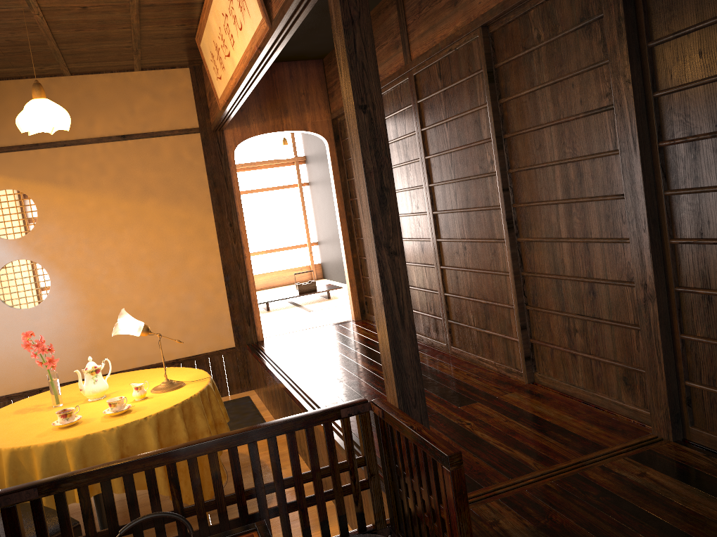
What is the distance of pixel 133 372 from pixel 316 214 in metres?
6.26

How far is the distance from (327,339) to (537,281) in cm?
258

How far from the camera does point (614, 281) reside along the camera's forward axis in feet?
9.19

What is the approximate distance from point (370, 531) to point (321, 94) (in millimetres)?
4680

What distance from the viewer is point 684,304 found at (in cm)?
247

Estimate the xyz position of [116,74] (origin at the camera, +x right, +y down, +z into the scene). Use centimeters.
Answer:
(-211, -169, 540)

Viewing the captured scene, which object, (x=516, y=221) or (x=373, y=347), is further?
(x=373, y=347)

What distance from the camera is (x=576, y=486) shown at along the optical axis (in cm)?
233

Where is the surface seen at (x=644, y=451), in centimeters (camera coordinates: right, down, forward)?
(114, 73, 252)

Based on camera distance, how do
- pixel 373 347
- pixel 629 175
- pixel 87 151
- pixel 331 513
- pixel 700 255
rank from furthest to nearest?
pixel 87 151 > pixel 373 347 > pixel 331 513 > pixel 629 175 > pixel 700 255

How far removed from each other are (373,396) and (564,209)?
155 centimetres

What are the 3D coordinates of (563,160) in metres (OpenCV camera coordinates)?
(0.98, -0.52, 2.97)

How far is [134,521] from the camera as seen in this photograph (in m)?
1.47

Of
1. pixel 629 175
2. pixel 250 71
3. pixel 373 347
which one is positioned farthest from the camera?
pixel 373 347

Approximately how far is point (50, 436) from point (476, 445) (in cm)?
204

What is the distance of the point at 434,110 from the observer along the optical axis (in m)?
4.06

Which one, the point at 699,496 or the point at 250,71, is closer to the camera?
the point at 699,496

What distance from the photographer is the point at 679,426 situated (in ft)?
8.44

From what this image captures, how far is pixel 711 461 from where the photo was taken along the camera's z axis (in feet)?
7.73

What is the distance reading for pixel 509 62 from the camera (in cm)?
327

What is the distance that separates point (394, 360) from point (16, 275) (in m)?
7.30

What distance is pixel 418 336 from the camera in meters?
4.94

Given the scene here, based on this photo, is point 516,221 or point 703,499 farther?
point 516,221
